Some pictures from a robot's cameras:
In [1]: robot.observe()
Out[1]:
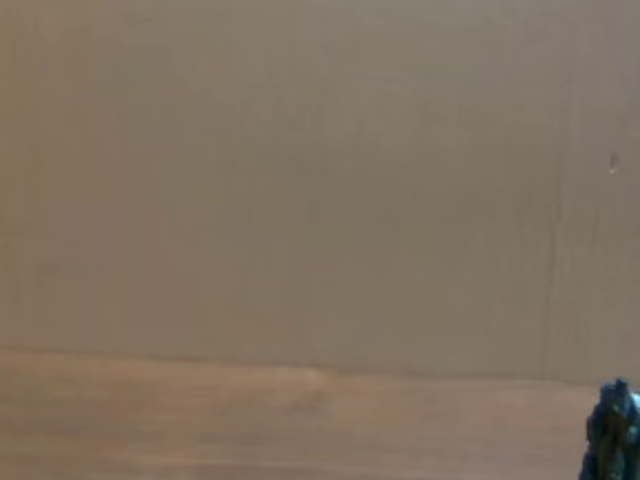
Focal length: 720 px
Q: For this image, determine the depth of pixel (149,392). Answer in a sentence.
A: From the look of it, pixel (149,392) is 77 cm from the camera.
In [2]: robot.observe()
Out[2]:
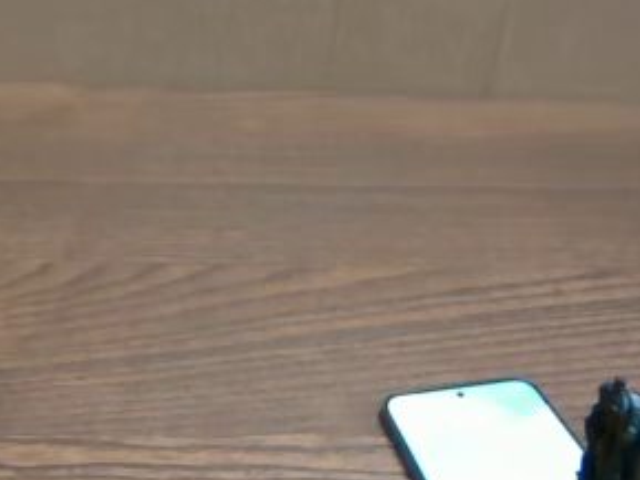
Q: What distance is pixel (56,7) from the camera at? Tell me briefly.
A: Pixel (56,7) sits 55 cm from the camera.
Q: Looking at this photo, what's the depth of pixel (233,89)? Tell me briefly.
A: From the lens, pixel (233,89) is about 62 cm away.
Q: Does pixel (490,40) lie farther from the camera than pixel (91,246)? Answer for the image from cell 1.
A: No.
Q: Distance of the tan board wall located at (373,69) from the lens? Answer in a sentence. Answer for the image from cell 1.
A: Relative to the camera, the tan board wall located at (373,69) sits at a depth of 71 cm.
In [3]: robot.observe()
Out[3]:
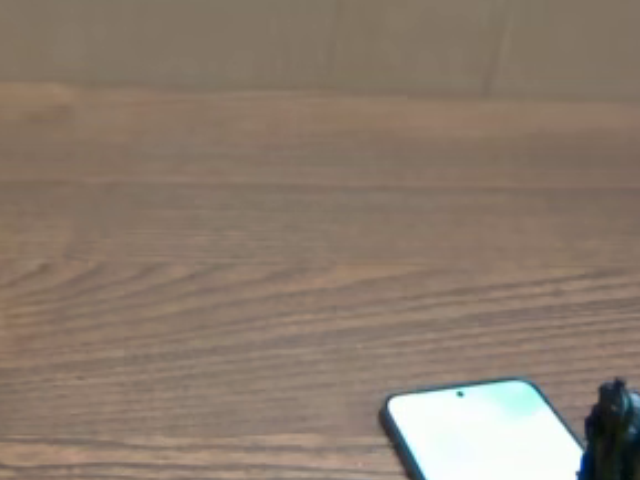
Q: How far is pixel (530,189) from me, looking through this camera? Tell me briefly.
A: Along the camera's viewing axis, pixel (530,189) is 53 cm out.
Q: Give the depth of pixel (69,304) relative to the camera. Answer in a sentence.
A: Relative to the camera, pixel (69,304) sits at a depth of 36 cm.
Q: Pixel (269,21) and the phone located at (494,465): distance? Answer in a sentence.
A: The distance from pixel (269,21) to the phone located at (494,465) is 41 cm.
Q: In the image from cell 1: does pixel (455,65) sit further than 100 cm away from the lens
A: No.
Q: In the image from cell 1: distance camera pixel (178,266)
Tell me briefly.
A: In camera coordinates, pixel (178,266) has a depth of 80 cm.
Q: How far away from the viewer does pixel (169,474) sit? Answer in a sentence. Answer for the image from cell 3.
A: From the look of it, pixel (169,474) is 29 cm from the camera.
